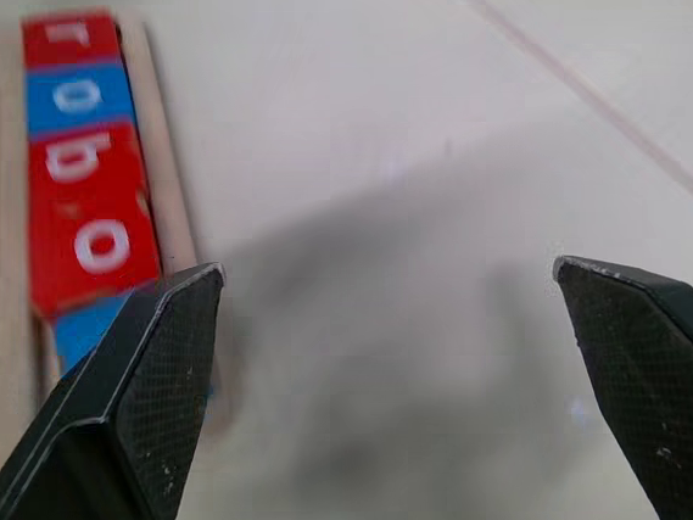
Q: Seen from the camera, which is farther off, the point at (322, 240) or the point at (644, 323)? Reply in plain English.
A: the point at (322, 240)
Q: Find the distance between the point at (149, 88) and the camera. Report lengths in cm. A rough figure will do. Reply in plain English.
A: The camera is 16 centimetres from the point at (149, 88).
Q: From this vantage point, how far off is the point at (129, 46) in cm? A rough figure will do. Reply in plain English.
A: That's 17 centimetres.
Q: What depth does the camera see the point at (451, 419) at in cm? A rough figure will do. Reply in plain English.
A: Around 12 centimetres.
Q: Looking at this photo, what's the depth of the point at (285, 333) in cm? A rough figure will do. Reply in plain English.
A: 12 centimetres, roughly.
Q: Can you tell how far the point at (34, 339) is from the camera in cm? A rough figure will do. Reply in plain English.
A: The camera is 11 centimetres from the point at (34, 339).
